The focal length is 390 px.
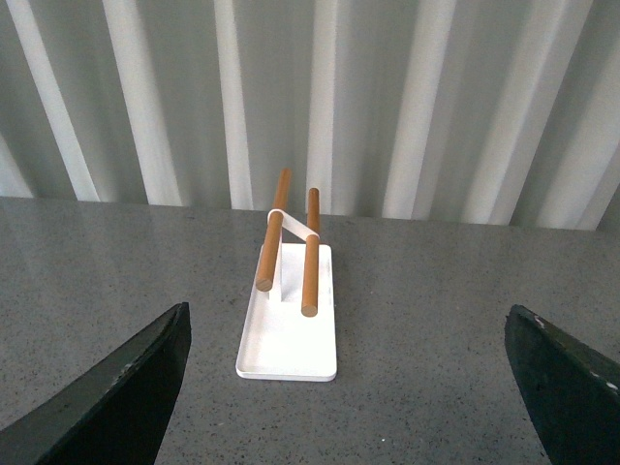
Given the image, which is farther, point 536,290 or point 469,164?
point 469,164

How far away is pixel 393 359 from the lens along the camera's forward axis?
43.2 cm

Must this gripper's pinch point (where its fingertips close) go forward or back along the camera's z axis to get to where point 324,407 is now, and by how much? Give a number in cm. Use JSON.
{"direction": "forward", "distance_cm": 27.8}

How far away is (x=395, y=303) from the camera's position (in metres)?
0.514

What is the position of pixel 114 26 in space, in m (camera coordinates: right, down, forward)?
(-0.281, -0.306, 0.553)

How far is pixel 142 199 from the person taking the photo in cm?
76.1

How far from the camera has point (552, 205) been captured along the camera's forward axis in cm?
71.1

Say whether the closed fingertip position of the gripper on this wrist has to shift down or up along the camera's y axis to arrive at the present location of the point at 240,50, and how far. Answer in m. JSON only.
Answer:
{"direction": "up", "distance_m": 0.294}

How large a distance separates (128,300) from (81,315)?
2.15 inches

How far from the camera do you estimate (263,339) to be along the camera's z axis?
17.67 inches

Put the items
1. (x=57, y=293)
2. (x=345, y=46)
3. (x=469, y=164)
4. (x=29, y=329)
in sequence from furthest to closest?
(x=469, y=164) → (x=345, y=46) → (x=57, y=293) → (x=29, y=329)

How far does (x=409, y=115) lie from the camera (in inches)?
24.24

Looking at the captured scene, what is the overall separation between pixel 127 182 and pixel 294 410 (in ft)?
1.899

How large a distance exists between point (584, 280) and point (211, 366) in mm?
545

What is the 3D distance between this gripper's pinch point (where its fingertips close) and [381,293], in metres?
0.443

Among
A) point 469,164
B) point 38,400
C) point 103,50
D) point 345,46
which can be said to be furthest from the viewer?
point 469,164

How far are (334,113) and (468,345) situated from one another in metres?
0.383

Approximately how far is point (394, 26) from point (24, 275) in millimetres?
643

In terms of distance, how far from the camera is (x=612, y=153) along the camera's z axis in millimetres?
616

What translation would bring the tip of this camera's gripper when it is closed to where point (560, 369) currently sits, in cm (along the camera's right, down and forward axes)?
(4.4, 0.6, -2.2)

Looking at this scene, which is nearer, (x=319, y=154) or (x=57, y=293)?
(x=57, y=293)

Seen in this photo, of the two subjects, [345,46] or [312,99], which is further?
[312,99]

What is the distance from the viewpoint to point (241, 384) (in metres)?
0.399

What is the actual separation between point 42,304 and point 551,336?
0.569m

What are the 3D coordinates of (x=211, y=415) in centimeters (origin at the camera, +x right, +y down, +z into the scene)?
(-9.4, 16.9, 36.7)

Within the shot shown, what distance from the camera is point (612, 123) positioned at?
0.594 m

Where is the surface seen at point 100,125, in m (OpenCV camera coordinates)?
(-0.370, -0.199, 0.678)
